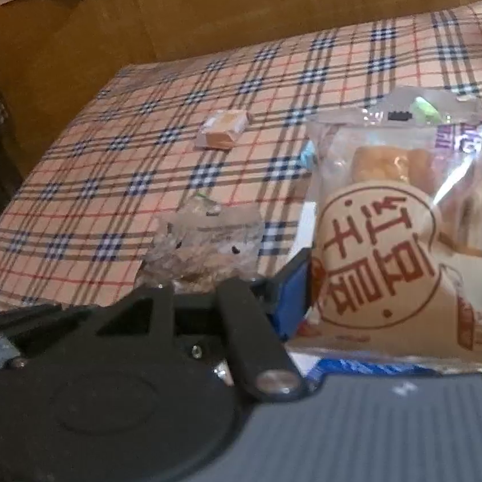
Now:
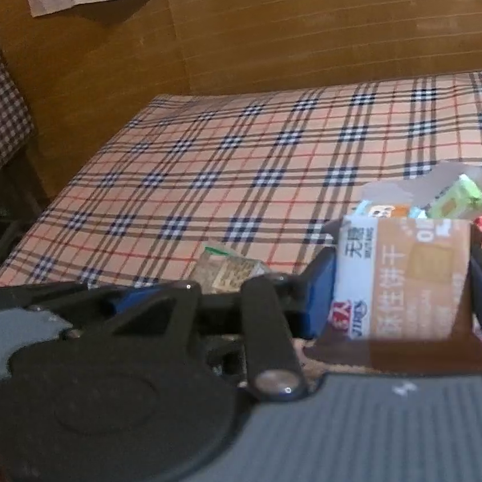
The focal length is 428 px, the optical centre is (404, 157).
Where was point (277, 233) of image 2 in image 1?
[238, 174]
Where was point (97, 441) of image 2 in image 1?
on the gripper
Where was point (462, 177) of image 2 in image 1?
[418, 99]
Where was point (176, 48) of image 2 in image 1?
[139, 17]
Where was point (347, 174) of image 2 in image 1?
[308, 113]
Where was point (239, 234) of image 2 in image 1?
[201, 180]
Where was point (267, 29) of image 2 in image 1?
out of view
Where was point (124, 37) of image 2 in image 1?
[87, 13]
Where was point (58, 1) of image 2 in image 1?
out of view
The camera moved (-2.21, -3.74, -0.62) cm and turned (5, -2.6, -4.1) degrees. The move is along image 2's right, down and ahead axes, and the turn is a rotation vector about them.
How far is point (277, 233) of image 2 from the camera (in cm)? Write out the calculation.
Same point in image 1: (238, 174)
Lens distortion: too large to triangulate
Depth ~ 44.6 cm
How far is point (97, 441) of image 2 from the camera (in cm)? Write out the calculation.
Same point in image 1: it moves with the camera, so can't triangulate
Depth ~ 3.4 cm
